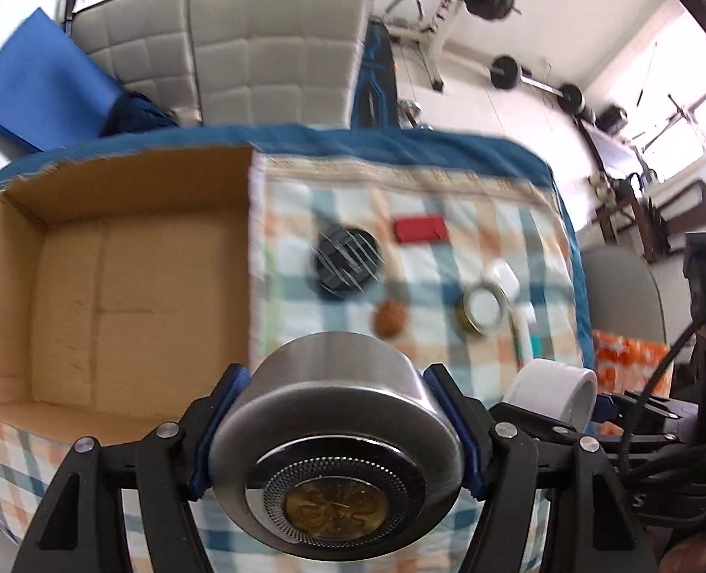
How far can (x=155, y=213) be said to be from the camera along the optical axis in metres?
0.293

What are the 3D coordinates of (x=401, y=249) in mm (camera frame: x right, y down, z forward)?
(55, -42, 347)

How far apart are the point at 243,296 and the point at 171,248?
9.9 centimetres

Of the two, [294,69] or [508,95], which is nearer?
[294,69]

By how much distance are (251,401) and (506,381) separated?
352 millimetres

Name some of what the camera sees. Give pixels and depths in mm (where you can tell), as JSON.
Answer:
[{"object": "tape ring", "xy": [484, 308]}, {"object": "steel canister", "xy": [333, 452], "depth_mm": 64}, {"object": "red block", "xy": [421, 230], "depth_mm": 355}, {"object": "checked cloth", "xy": [434, 205], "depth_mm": 370}, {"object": "open cardboard box", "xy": [9, 296]}]

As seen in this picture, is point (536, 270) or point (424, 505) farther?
point (536, 270)

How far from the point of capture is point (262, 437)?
6.4 centimetres

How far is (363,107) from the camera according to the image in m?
1.181

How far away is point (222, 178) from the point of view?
30.0 cm

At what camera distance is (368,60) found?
49.98 inches

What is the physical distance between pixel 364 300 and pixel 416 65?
1.939 meters

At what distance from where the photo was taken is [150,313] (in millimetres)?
270

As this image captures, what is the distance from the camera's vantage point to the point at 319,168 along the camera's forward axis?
0.348 metres

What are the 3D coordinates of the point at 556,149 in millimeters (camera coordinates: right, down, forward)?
(1451, -953, 1680)

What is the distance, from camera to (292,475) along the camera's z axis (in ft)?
0.209
